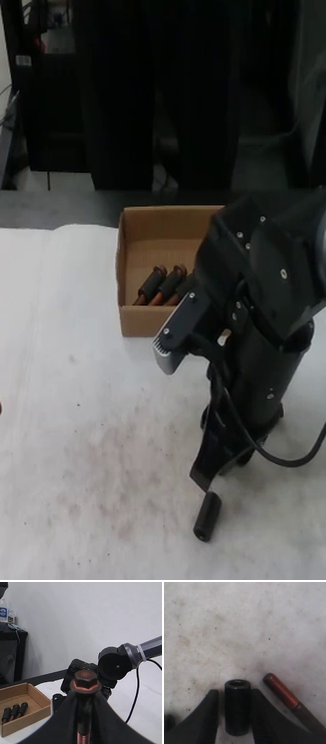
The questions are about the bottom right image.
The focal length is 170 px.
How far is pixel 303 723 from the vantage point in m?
0.123

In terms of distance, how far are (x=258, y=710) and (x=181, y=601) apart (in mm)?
85

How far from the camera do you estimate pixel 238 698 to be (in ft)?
0.348

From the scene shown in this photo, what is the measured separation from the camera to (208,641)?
0.376 ft

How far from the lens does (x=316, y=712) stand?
0.131m

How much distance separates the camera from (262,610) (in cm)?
11.2

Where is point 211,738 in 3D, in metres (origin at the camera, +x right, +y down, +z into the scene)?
(-0.018, 0.040, 0.089)

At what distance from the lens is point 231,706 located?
108mm

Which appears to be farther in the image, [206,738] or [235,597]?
[235,597]

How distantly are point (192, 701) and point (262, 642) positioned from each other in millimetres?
67

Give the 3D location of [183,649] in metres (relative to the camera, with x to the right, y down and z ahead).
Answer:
(-0.044, -0.010, 0.115)

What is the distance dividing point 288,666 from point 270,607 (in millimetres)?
43

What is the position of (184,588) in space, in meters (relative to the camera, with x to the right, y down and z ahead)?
(-0.040, -0.049, 0.106)

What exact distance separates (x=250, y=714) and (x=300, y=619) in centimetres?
7.3

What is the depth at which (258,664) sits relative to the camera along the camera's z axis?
0.394 ft

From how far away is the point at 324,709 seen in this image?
131 mm

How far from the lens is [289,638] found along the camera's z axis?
118mm

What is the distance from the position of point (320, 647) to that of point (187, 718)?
3.86 inches

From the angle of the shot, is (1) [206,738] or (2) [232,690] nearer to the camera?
(1) [206,738]

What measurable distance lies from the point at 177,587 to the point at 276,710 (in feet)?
0.321

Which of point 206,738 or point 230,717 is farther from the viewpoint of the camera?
point 230,717
